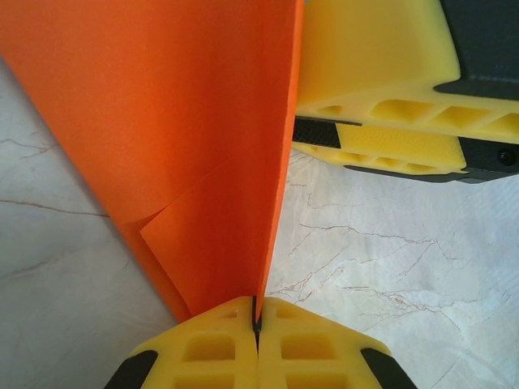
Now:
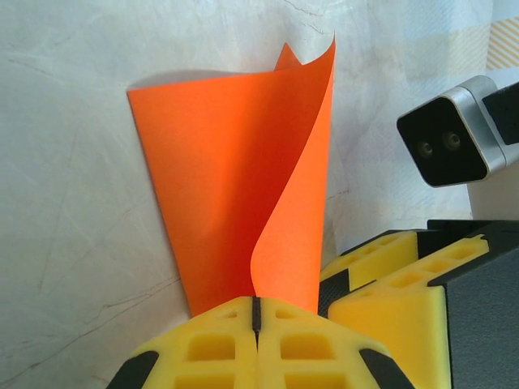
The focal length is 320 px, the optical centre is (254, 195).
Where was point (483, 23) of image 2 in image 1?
out of view
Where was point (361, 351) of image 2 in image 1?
on the gripper
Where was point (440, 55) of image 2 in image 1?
out of view
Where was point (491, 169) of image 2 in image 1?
out of view
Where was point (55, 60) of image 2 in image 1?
out of view
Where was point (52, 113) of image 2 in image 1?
out of view
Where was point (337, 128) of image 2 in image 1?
out of view
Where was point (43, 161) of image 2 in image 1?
out of view
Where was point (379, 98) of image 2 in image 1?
out of view
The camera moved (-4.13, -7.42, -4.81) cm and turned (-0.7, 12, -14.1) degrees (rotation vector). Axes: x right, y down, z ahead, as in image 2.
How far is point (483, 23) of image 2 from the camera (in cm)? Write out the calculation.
In image 1: out of view, so can't triangulate
Depth: about 46.7 cm
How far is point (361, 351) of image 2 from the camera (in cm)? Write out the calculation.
In image 1: it moves with the camera, so can't triangulate
Depth: about 6.2 cm
